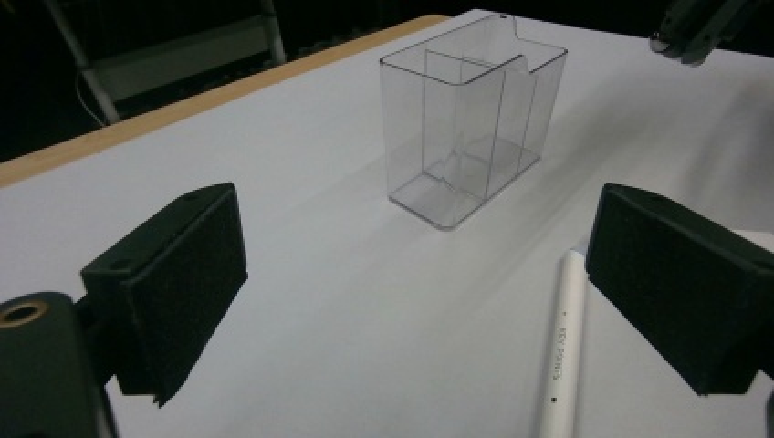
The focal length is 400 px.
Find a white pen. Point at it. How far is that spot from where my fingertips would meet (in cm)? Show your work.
Where the fingertips would meet: pixel (422, 226), depth ≈ 11.2 cm
White pen: pixel (568, 369), depth ≈ 18.0 cm
Ahead = object depth - fingertip depth = 18.0 - 11.2 = 6.8 cm
Right of the fingertips ≈ 7.3 cm
Down from the fingertips ≈ 6.6 cm
Straight-line distance = √(ahead² + right² + down²) = √(6.8² + 7.3² + 6.6²) = 12.0 cm
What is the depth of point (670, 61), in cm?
46.7
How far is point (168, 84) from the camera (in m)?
1.688
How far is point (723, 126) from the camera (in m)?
0.350
